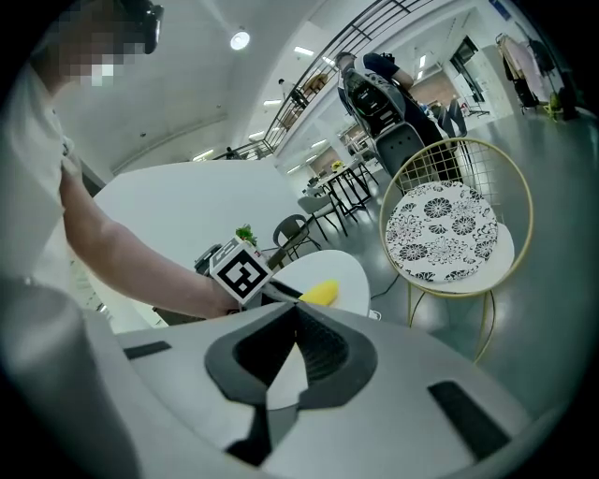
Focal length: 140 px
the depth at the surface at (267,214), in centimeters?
315.6
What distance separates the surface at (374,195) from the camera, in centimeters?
247.6
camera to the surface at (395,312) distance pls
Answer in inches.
29.4
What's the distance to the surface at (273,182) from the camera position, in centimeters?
343.7
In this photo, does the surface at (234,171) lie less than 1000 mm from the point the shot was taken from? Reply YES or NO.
NO.
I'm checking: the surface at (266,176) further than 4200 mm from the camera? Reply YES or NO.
NO.
